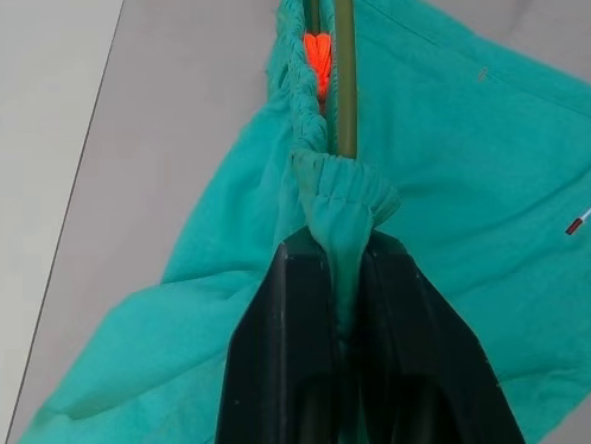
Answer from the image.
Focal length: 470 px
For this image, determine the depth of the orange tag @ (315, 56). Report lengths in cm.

It's roughly 12.8 centimeters from the lens.

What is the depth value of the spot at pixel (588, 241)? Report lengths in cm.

The depth is 25.0 centimeters.

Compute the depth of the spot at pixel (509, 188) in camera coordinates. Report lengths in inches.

It's about 10.5 inches away.

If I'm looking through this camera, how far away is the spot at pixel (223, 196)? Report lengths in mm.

Maybe 268 millimeters.

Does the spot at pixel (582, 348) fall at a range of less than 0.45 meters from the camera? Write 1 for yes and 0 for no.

1

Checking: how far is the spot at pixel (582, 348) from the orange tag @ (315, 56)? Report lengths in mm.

Best guess: 200 millimeters.

